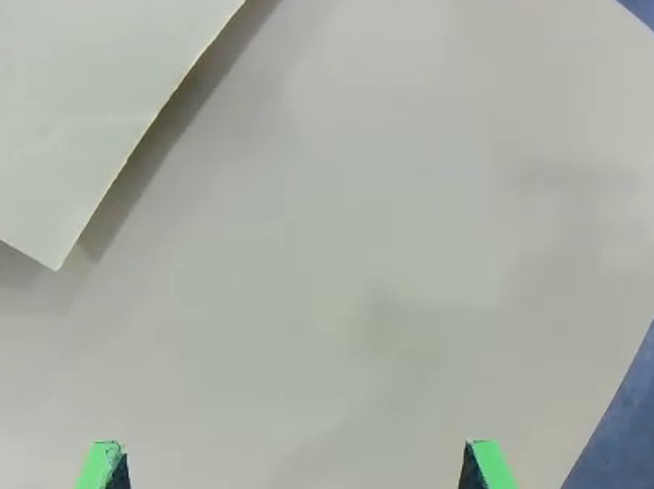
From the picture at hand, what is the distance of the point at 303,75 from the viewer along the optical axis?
35.3 centimetres

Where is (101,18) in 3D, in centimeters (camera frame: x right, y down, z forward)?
(-11.8, -12.2, 28.1)

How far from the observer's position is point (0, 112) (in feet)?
0.867

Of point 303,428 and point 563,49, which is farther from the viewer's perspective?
point 563,49

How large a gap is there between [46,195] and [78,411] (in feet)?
0.422

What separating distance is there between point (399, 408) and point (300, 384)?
61mm

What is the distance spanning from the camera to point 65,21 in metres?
0.272

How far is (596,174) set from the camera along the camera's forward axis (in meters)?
0.367

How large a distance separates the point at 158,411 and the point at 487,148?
257mm

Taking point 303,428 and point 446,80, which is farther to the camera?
point 446,80

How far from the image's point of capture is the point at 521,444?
34.2 centimetres

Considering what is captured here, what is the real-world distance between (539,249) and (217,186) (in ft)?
0.664

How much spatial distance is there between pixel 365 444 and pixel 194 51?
0.248 meters

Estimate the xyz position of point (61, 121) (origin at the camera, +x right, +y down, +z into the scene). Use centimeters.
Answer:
(-13.8, -6.7, 28.2)

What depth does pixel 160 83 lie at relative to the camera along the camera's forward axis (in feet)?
1.004

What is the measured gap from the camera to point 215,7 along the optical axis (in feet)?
1.026

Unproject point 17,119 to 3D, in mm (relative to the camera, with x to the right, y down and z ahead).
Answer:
(-158, -68, 269)

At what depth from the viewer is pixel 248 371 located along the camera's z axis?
331mm

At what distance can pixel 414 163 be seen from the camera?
13.94 inches

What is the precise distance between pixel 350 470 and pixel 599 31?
0.350 m

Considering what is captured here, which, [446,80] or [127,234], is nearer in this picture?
[127,234]
